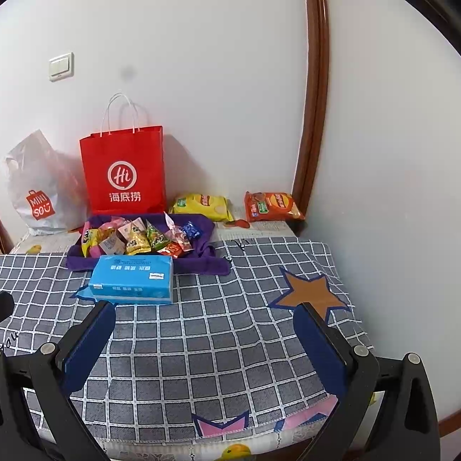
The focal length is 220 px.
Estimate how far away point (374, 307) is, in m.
0.386
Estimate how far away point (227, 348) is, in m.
0.322
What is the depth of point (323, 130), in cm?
56.4
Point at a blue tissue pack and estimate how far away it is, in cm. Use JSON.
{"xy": [133, 280], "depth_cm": 37.0}
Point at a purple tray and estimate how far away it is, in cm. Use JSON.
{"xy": [75, 259], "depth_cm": 43.5}
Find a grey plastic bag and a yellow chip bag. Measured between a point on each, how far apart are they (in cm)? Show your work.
Grey plastic bag: pixel (39, 192), depth ≈ 48.1 cm
Yellow chip bag: pixel (204, 206), depth ≈ 65.3 cm
Gap in the image plane ≈ 46.9 cm
Depth gap = 65.3 - 48.1 = 17.2 cm
Distance = √(gap in the image plane² + depth gap²) = √(46.9² + 17.2²) = 50.0 cm
